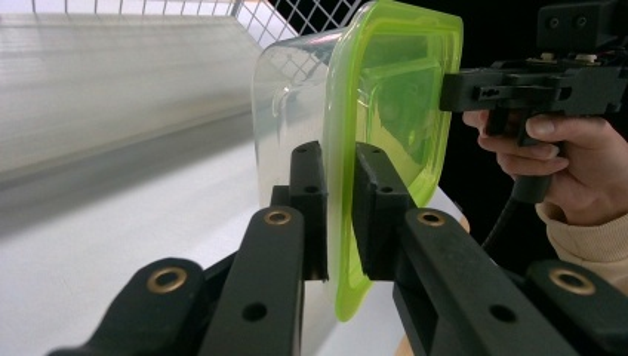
[request] What's the range from the camera to pixel x=15, y=241 (m)? Just the number.
[reply] 0.198
[request] what is distance of pixel x=511, y=103 to the camera
Report lengths in m. Just the number.
[reply] 0.204
[request] does pixel x=351, y=200 sit closer to the lens than pixel x=202, y=36 does
[reply] Yes
[request] Estimate how far pixel x=351, y=200 lies from pixel x=296, y=174 in the physical scene. Report lengths in m. Just the number.
[reply] 0.025
